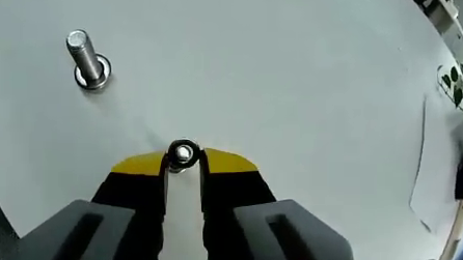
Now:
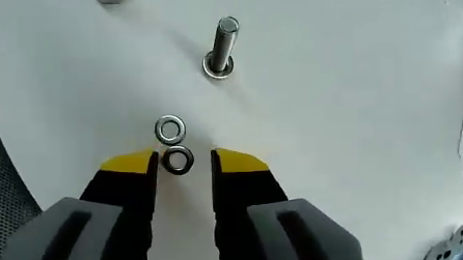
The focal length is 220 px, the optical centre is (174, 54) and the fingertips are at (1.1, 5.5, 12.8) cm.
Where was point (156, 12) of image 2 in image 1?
[130, 101]
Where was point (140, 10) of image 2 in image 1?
[115, 102]
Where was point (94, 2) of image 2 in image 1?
[76, 86]
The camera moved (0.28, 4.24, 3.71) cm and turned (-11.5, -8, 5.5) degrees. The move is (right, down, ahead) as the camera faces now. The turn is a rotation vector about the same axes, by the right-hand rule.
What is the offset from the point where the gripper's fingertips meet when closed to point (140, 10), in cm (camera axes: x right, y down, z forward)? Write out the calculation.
Same point in image 1: (115, 102)
Lens distortion: too large to triangulate
Estimated depth ≈ 16.7 cm
Right of the camera = (x − centre x) × depth ÷ focal length = (140 − 174) × 16.7 ÷ 220 = -2.6 cm
Down from the camera = (y − centre y) × depth ÷ focal length = (10 − 54) × 16.7 ÷ 220 = -3.3 cm
From the fingertips = (right, down, depth) − fingertips = (-2.6, -3.3, 16.7) − (1.1, 5.5, 12.8) = (-3.7, -8.8, 3.9) cm
Would closing now pinch that exact spot? no
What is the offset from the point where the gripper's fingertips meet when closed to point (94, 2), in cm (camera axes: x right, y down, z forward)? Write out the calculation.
Same point in image 1: (76, 86)
Lens distortion: too large to triangulate
Estimated depth ≈ 17.5 cm
Right of the camera ≈ -6.8 cm
Down from the camera ≈ -4.5 cm
From the fingertips = (right, down, depth) − fingertips = (-6.8, -4.5, 17.5) − (1.1, 5.5, 12.8) = (-7.9, -10.0, 4.7) cm
Would closing now pinch that exact spot? no
